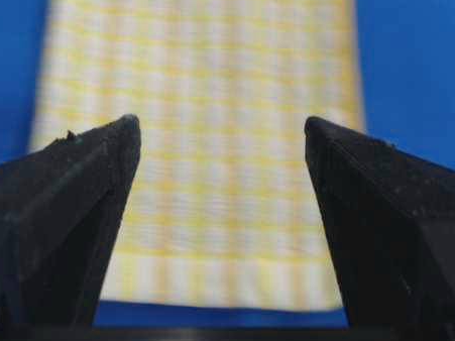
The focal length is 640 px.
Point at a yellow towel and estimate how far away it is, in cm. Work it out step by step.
Pixel: (201, 19)
Opposite edges: (39, 90), (358, 90)
Size in the image = 358 - 39 = 319 px
Real size ~ 13.6 cm
Distance = focal length * real size / size in the image = 640 * 13.6 / 319 = 27.3 cm
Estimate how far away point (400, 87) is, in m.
0.287
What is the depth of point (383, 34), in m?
0.297
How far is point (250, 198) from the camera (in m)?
0.257
